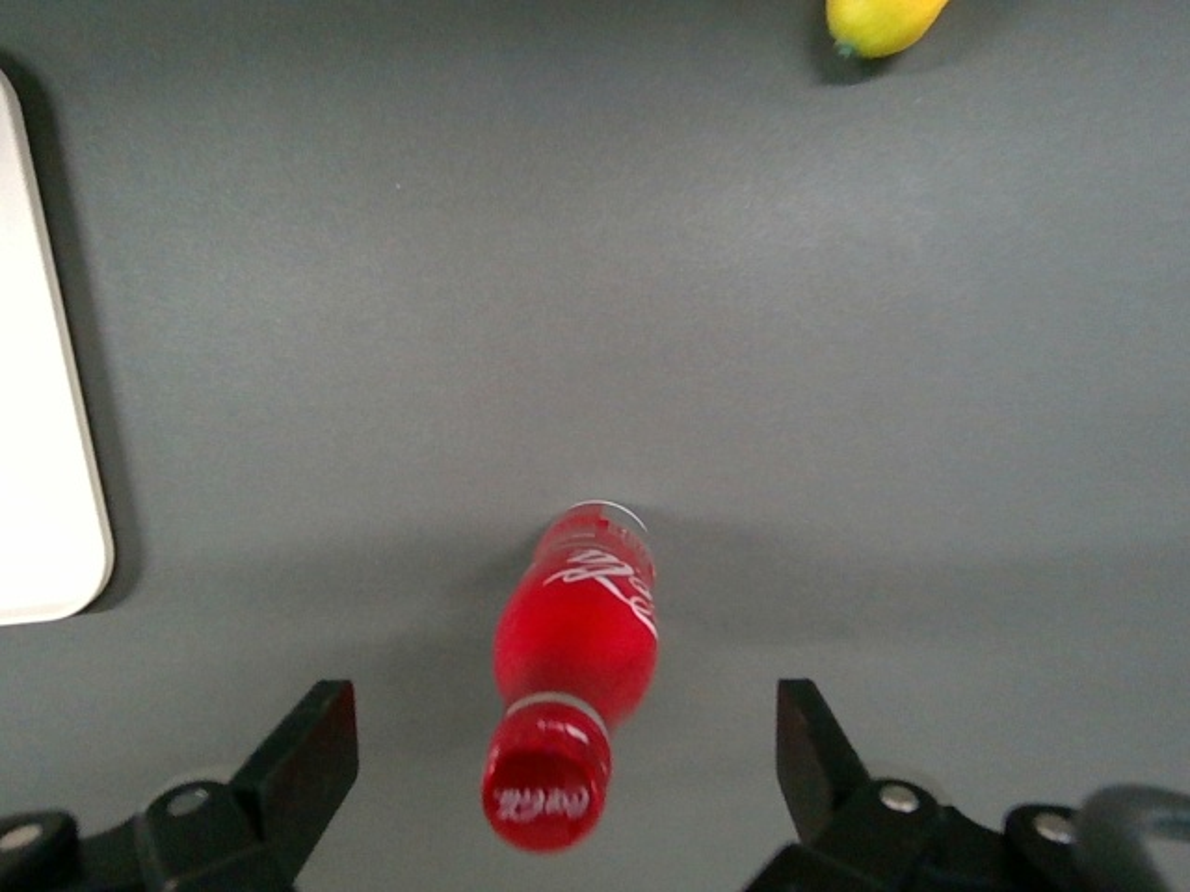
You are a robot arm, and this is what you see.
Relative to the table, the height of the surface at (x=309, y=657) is 0 cm.
